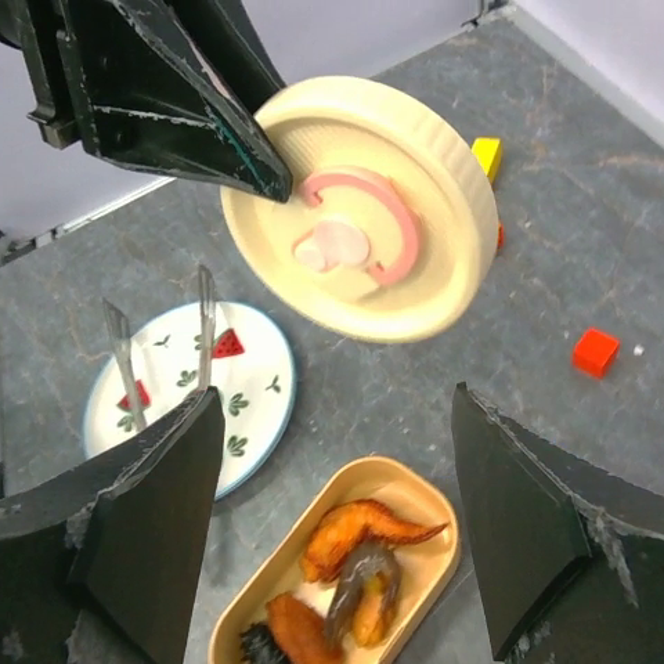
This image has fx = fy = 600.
> In this picture, the oval lunch box seen at 411,479 is left of the gripper or right?
Right, no doubt.
